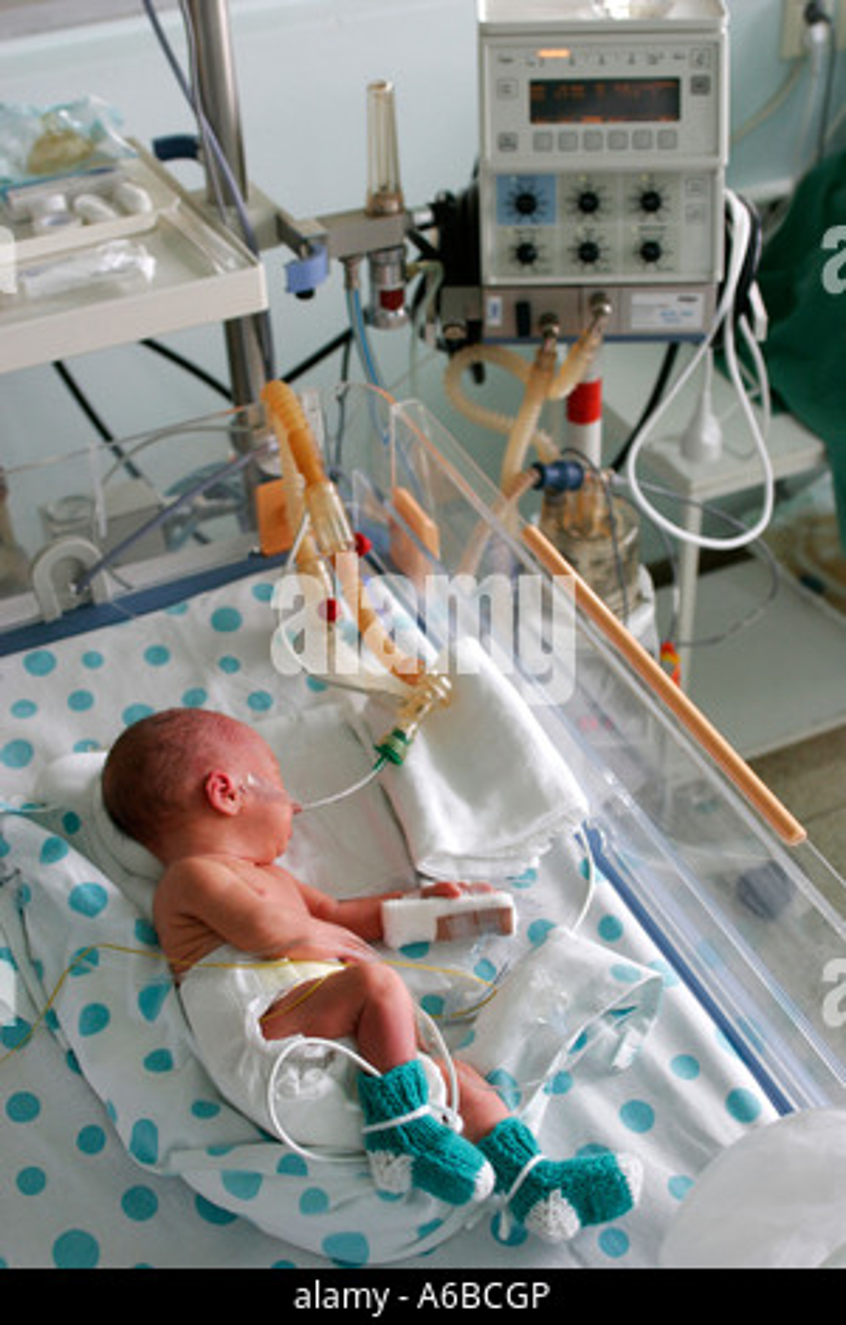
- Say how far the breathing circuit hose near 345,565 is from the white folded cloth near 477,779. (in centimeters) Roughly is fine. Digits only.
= 20
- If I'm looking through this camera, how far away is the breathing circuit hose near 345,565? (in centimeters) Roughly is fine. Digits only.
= 153
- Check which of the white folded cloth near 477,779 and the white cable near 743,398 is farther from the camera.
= white cable
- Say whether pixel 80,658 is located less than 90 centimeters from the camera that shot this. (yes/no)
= no
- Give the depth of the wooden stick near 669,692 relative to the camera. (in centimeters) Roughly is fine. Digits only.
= 137
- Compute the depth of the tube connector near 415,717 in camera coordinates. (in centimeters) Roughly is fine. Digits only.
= 143
